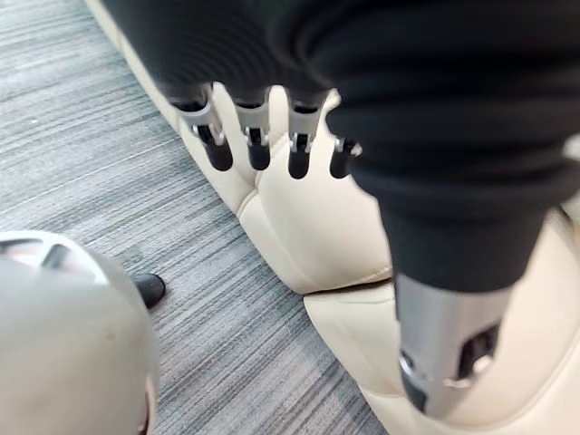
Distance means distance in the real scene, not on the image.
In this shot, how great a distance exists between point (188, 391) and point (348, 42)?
60.4cm

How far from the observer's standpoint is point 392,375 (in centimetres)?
41.2

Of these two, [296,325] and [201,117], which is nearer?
[201,117]

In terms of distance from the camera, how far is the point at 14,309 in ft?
0.573

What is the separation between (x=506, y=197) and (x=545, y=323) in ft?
1.053

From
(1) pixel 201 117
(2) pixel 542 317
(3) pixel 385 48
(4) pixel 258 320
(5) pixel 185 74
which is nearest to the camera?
(3) pixel 385 48

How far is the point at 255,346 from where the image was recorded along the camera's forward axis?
0.562 metres

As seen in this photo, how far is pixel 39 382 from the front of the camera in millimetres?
168

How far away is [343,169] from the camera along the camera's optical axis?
18.6cm

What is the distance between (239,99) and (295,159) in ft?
0.277

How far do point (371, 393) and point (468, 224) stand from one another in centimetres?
56.5

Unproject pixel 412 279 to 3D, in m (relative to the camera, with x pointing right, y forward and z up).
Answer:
(0.027, 0.064, -0.013)

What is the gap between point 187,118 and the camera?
120mm

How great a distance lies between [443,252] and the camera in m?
0.058

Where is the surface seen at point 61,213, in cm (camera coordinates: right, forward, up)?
(-44.5, 51.8, 2.5)

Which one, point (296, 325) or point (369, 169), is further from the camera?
point (296, 325)

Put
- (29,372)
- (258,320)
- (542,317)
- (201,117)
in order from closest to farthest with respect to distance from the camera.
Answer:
(201,117) → (29,372) → (542,317) → (258,320)

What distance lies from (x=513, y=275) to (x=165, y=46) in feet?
0.299

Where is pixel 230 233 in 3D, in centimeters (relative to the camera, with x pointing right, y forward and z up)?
(-14.6, 60.4, -1.6)

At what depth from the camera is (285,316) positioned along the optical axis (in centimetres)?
59.8

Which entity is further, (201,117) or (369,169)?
(201,117)

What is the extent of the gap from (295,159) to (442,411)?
0.142 m

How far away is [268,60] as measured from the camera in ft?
0.201
